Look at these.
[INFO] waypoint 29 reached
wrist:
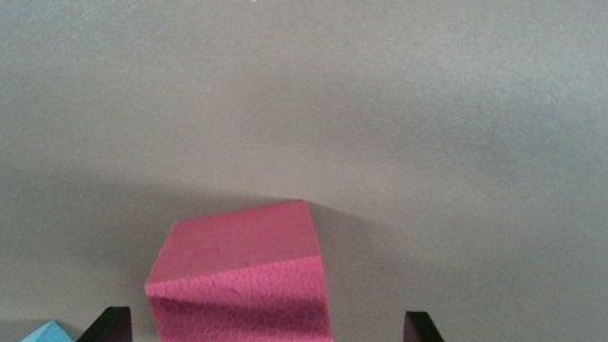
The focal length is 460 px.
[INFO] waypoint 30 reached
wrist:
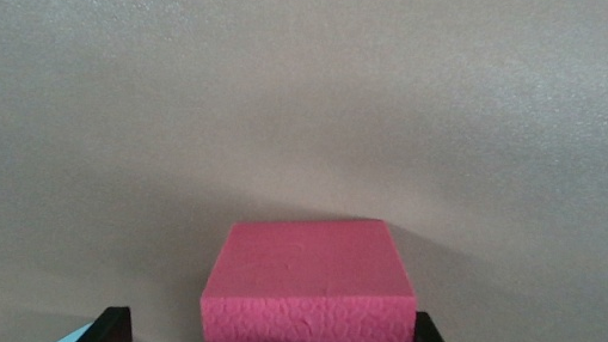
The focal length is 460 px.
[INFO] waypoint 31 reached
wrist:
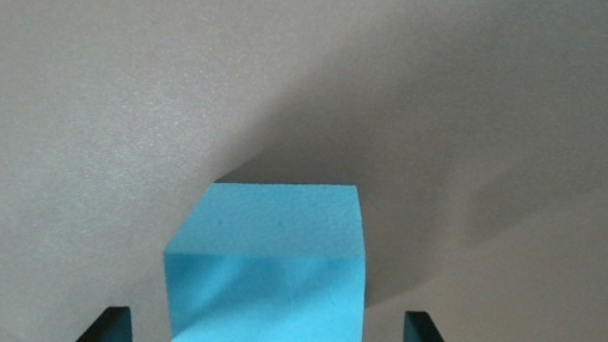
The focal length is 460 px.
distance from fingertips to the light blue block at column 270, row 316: 0.03 m
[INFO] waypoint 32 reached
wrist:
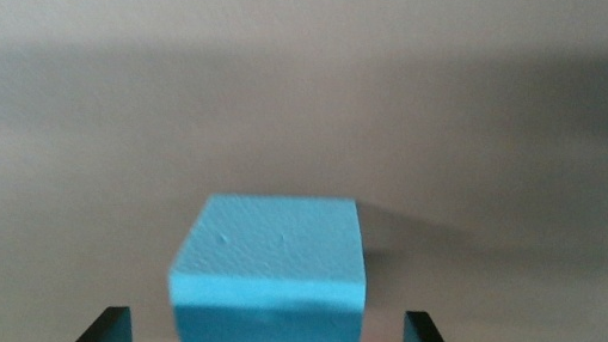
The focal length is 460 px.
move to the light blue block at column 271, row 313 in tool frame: Right by 0.00 m, then up by 0.02 m, then back by 0.02 m
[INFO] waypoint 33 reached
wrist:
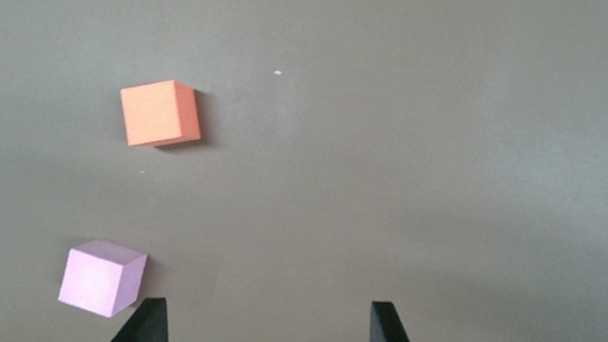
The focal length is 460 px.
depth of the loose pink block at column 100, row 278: 0.50 m
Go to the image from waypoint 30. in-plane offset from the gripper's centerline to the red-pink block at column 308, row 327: Right by 0.01 m, then up by 0.02 m
